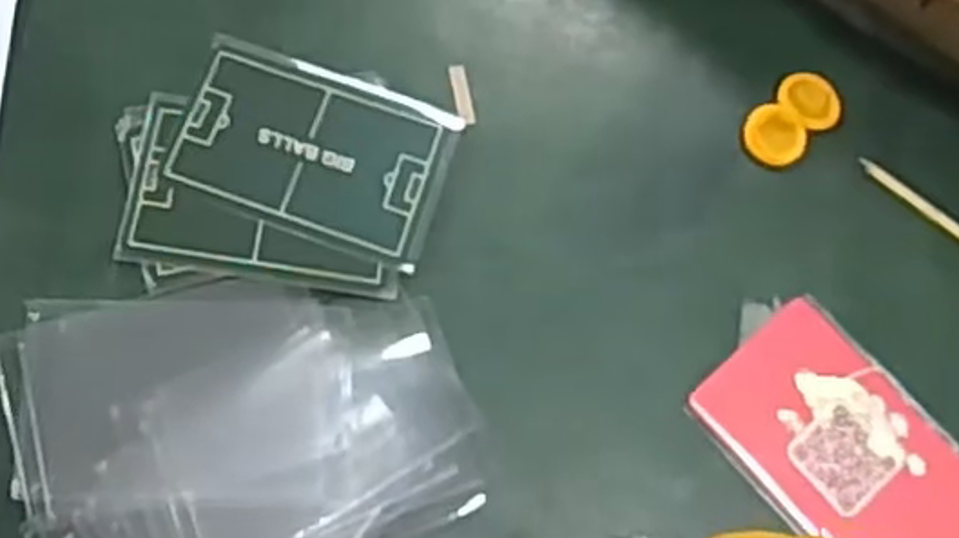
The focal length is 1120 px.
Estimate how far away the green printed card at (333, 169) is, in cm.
36.6
